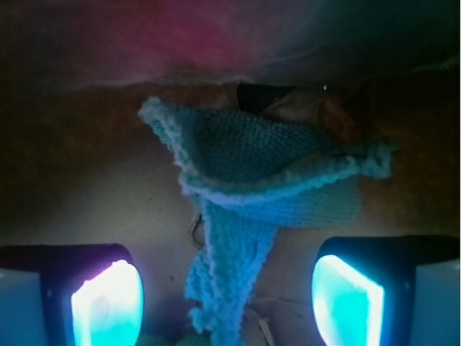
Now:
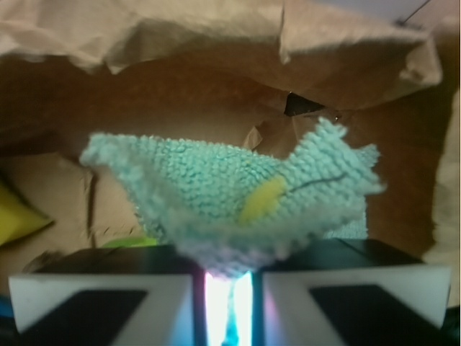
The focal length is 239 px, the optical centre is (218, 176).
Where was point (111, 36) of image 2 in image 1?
out of view
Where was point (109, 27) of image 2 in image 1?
out of view
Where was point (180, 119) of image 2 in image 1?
[88, 183]
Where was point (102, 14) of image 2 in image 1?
out of view
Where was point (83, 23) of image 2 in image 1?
out of view
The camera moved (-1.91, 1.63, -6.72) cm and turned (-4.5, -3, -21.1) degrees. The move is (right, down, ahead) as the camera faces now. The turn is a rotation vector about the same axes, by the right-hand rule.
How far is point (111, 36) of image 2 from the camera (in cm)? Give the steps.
Match in image 1: out of view, so can't triangulate
Estimated depth ≈ 6.5 cm
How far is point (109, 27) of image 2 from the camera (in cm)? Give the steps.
Match in image 1: out of view, so can't triangulate
Estimated depth ≈ 6.4 cm
